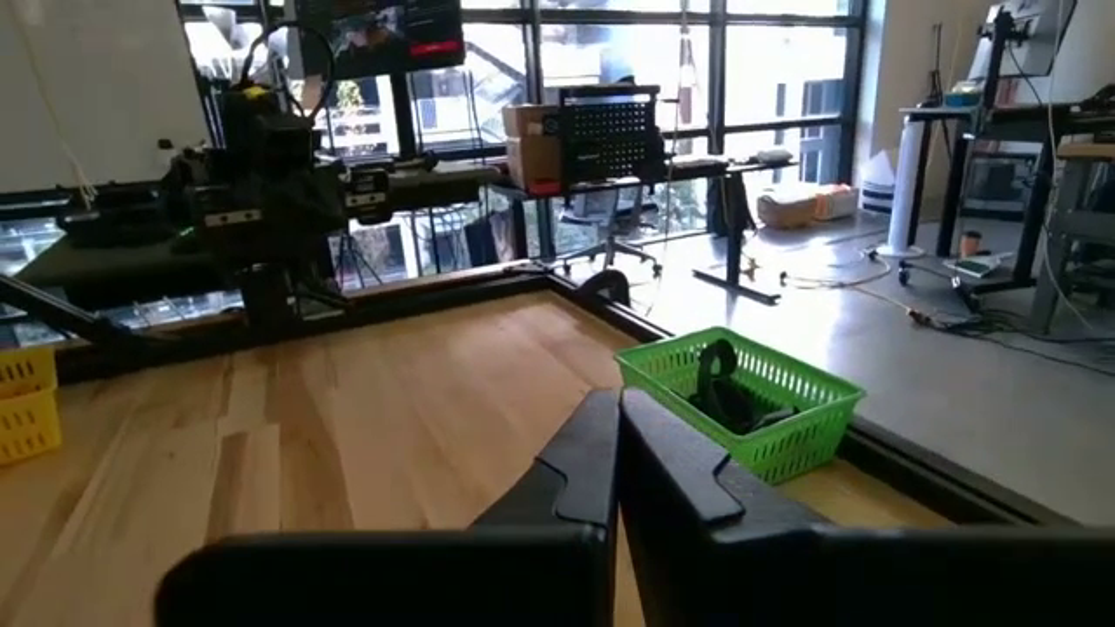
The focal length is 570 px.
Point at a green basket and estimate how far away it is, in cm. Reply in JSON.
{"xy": [779, 451], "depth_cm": 35.2}
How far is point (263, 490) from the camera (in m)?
0.41
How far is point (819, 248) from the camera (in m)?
4.17
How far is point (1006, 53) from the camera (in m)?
2.68
